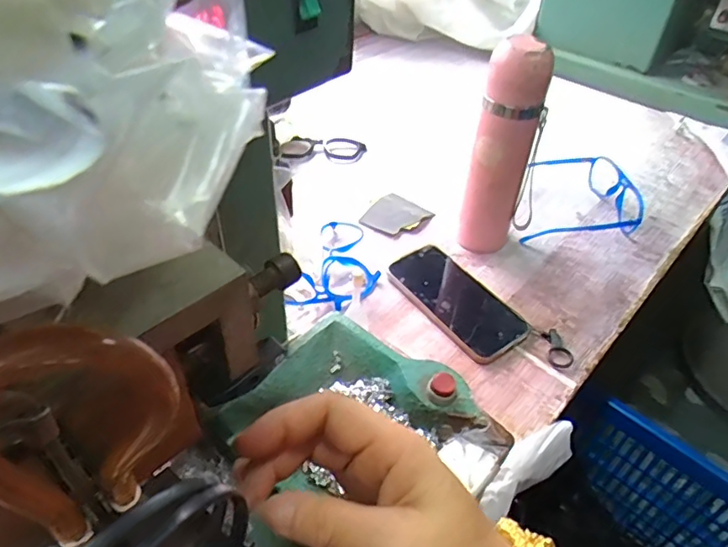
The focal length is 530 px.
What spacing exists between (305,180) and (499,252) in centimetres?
31.7

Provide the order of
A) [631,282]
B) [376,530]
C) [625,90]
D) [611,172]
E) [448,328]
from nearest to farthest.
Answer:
[376,530]
[448,328]
[631,282]
[611,172]
[625,90]

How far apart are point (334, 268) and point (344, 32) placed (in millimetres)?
367

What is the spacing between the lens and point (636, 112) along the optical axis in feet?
3.288

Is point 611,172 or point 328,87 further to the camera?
point 328,87

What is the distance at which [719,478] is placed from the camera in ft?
2.700

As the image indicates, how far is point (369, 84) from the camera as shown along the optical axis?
127.2 cm

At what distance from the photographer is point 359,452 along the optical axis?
241mm

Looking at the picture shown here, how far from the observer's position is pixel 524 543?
0.816ft

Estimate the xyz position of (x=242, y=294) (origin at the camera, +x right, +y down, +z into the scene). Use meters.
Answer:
(-0.037, 0.007, 0.163)

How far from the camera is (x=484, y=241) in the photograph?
650 mm

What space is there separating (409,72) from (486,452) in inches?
39.79

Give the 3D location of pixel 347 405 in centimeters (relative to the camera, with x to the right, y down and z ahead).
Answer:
(-0.7, 6.0, 24.4)

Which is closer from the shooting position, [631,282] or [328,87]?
[631,282]

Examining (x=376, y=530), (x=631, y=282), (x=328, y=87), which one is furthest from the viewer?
(x=328, y=87)

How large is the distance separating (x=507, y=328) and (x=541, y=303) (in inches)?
2.81

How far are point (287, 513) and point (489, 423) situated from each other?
0.219m

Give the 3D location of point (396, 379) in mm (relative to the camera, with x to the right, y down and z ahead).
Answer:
(26, 86, 437)

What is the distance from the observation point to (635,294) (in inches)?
24.33

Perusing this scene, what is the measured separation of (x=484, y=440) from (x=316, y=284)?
255 millimetres

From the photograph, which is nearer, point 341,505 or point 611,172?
point 341,505

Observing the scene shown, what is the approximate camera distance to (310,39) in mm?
248

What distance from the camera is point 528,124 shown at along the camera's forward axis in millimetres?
551
